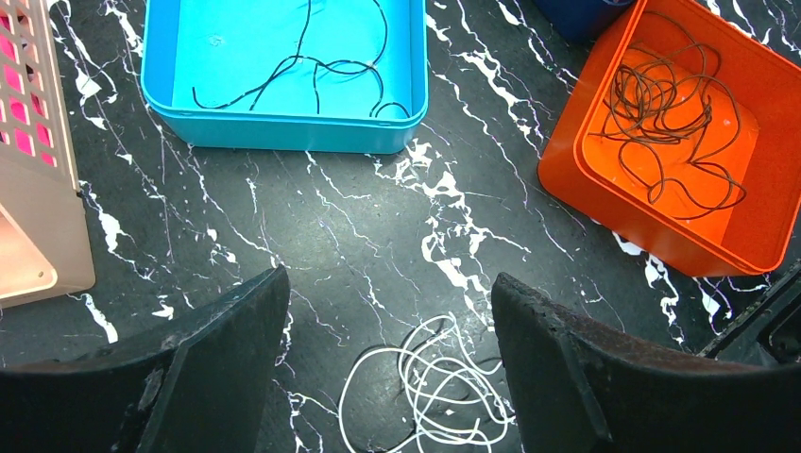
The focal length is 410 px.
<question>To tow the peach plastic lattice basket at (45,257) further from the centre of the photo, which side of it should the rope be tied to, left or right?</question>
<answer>left</answer>
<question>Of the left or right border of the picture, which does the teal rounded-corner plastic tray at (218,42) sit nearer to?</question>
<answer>left</answer>
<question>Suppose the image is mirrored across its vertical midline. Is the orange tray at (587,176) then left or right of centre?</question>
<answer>left</answer>
